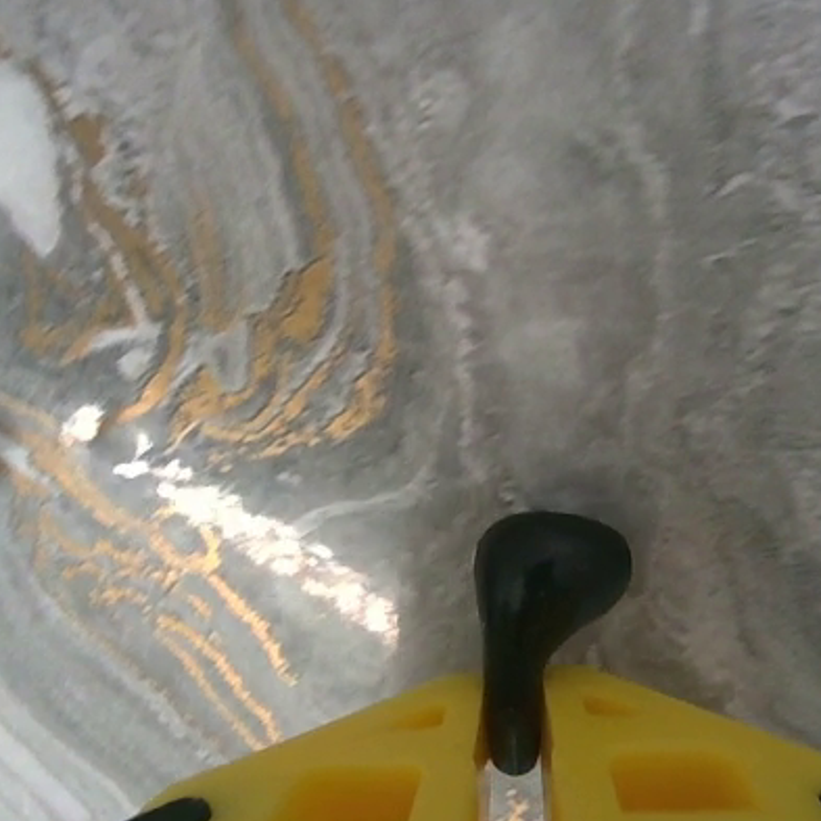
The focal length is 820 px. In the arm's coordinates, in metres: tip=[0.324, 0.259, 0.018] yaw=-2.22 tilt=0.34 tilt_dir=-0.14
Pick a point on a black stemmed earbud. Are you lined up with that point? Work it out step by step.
Black stemmed earbud: at (540, 575)
Where the gripper would land: (513, 706)
Error right in the picture ≈ 0.003 m
Error up in the picture ≈ 0.017 m
Picture right, in the arm's axes = (cos(yaw), sin(yaw)) = (cos(-2.22), sin(-2.22)) = (-0.605, -0.797)
Picture up, in the arm's axes = (-sin(yaw), cos(yaw)) = (0.797, -0.605)
Move = error right × picture right + error up × picture up = 0.003 × (-0.605, -0.797) + 0.017 × (0.797, -0.605) = (0.012, -0.013) m
New position = tip + move = (0.324, 0.259) + (0.012, -0.013) = (0.336, 0.246) m
Distance to move = √(0.012² + (-0.013)²) = 0.018 m
Lined up (within 0.02 m)? 0.018 < 0.02, so yes
